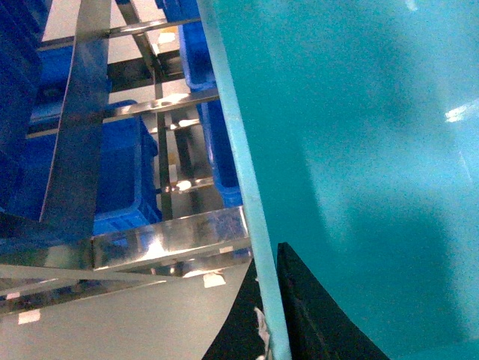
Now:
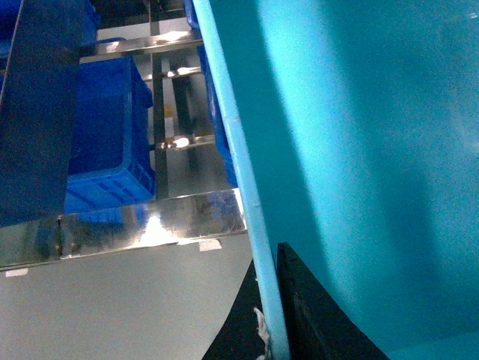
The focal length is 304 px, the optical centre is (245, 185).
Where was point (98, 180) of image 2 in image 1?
[112, 219]
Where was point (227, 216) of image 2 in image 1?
[220, 229]
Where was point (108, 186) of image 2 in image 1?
[121, 225]
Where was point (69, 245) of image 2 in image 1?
[100, 260]
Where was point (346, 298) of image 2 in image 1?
hidden
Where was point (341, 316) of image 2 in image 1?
on the gripper
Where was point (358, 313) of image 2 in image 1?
hidden
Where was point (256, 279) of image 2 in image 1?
on the gripper
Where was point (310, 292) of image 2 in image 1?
on the gripper
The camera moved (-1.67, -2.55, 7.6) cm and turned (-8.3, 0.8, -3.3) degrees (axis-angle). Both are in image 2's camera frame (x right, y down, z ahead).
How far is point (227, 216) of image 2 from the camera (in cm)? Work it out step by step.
Match in image 1: (220, 229)
Lens distortion: small
With the camera's turn undone = (220, 229) rotated by (8.3, -0.8, 3.3) degrees = (215, 183)
Shift in y = 183 - 216 = -33 px
Pixels from centre = 183 - 185 = -2 px
Depth = (focal length * move down - pixels from centre * move ahead) / shift = (304 * (-2.55) - (-2) * 7.6) / (-33) = (-775.2 - (-15.2)) / (-33) = -760 / (-33) = 23.0 cm
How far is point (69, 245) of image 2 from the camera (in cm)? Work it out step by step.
Match in image 1: (100, 260)
Lens distortion: small
With the camera's turn undone = (100, 260) rotated by (8.3, -0.8, 3.3) degrees = (95, 207)
Shift in y = 207 - 245 = -38 px
Pixels from centre = 207 - 185 = 22 px
Depth = (focal length * move down - pixels from centre * move ahead) / shift = (304 * (-2.55) - 22 * 7.6) / (-38) = (-775.2 - 167.2) / (-38) = -942.4 / (-38) = 24.8 cm
